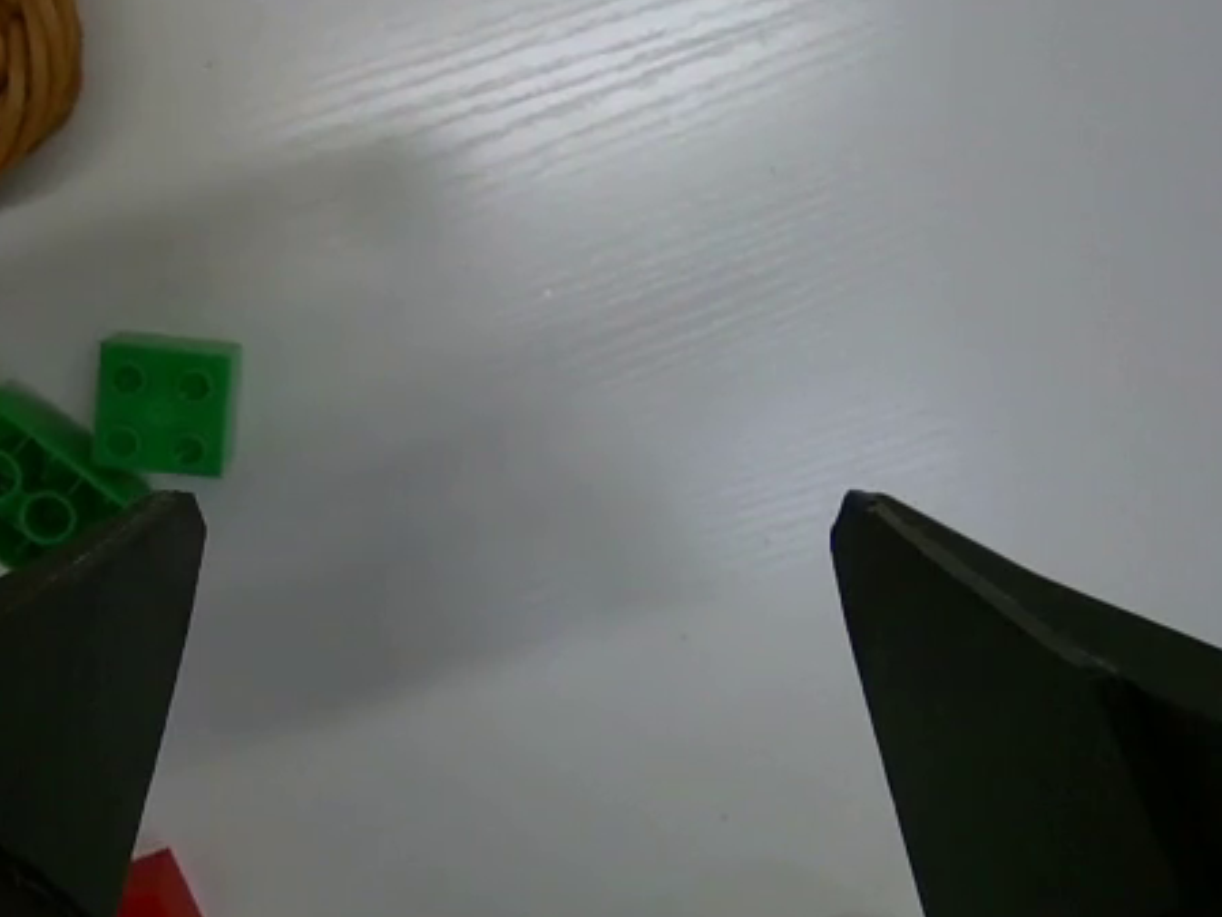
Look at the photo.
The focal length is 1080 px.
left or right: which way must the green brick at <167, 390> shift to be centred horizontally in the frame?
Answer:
right
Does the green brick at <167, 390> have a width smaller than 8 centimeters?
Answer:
yes
